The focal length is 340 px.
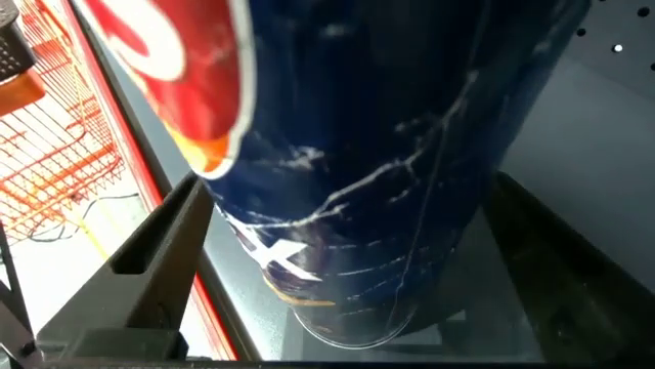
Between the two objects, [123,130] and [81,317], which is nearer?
[81,317]

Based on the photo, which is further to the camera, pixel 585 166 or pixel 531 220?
pixel 585 166

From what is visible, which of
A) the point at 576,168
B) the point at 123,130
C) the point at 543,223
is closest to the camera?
the point at 543,223

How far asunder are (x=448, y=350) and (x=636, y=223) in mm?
128

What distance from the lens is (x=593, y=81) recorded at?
22.0 centimetres

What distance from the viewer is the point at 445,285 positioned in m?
0.176

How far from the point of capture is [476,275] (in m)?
0.177

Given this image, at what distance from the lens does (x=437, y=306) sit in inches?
6.76

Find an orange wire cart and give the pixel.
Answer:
(51, 154)

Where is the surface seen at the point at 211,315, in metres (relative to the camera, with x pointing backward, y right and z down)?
(-0.177, -0.061, 0.069)

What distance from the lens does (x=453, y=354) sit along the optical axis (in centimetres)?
16.1

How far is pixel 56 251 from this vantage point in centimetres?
109.8

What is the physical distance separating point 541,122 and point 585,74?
41 millimetres

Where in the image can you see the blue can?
(388, 154)

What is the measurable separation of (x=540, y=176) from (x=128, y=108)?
0.304 m

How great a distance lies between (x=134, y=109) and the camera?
10.66 inches

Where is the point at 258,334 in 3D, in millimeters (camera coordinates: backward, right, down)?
(-169, -35, 76)

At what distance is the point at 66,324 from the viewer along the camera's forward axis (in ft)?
0.211

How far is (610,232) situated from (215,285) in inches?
8.60
